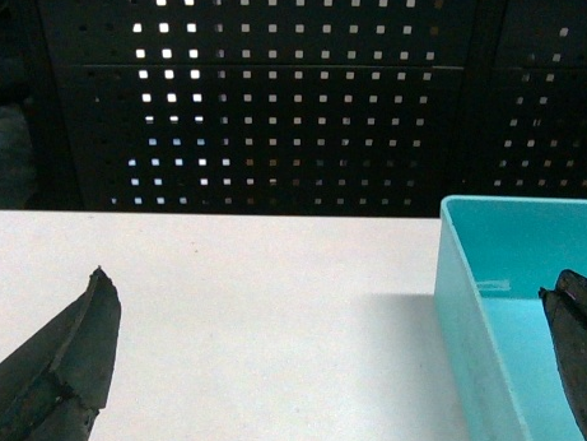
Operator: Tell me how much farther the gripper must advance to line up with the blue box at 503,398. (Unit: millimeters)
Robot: The remaining forward travel before the fingers are even with the blue box at 503,398 is 92 millimeters.
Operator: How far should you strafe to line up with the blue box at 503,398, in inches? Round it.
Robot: Laterally, the blue box at 503,398 lies away from the gripper tips by 4 inches to the right.
